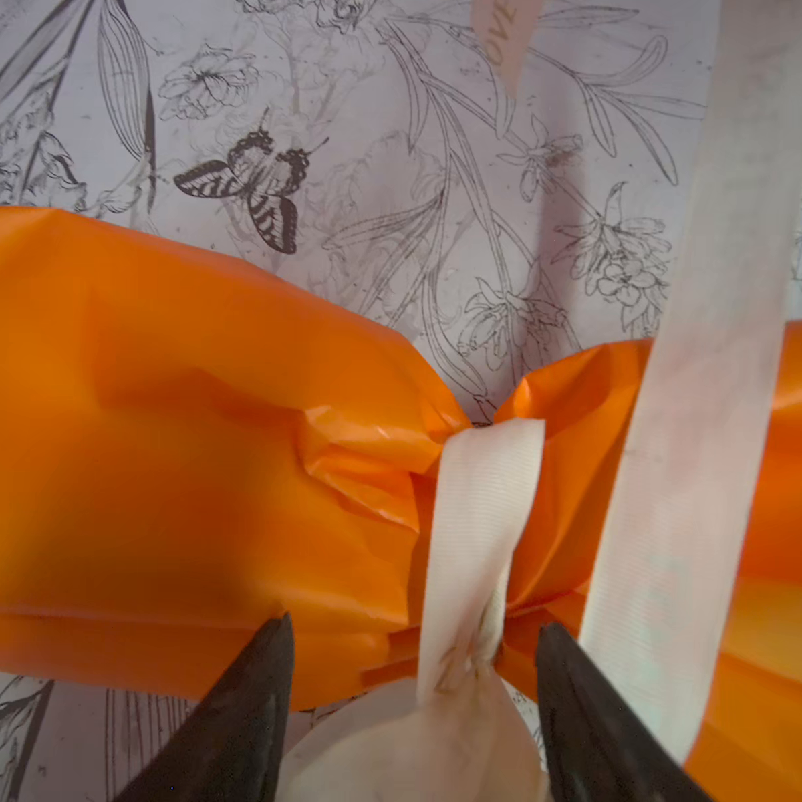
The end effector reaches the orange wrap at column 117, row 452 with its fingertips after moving 7 cm to the left, 2 cm up and 3 cm forward.
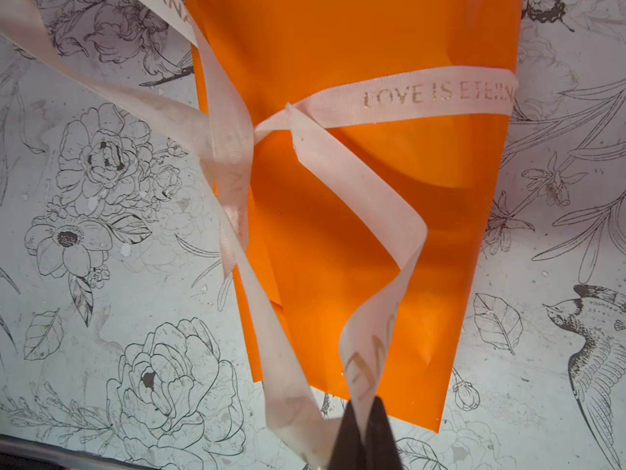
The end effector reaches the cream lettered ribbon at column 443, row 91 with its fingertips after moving 5 cm to the right, 7 cm up and 13 cm forward.
